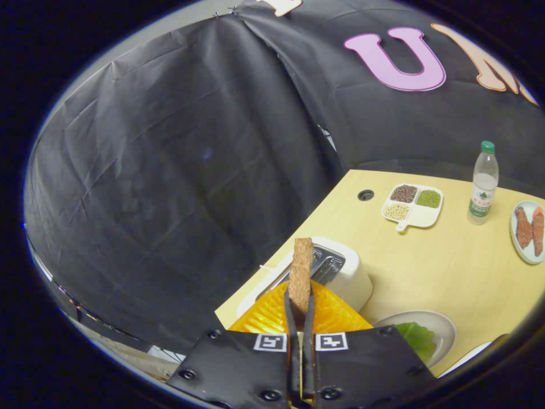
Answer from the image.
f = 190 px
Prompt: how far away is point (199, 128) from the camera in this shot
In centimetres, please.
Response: 57.3 centimetres.

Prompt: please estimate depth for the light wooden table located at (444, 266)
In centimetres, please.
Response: 21.9 centimetres.

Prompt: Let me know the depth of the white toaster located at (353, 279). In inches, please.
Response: 7.8 inches.

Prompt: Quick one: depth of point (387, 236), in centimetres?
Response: 36.6 centimetres.

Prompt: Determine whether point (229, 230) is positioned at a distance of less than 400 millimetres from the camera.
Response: Nope.

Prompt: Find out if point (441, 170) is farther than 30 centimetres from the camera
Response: Yep.

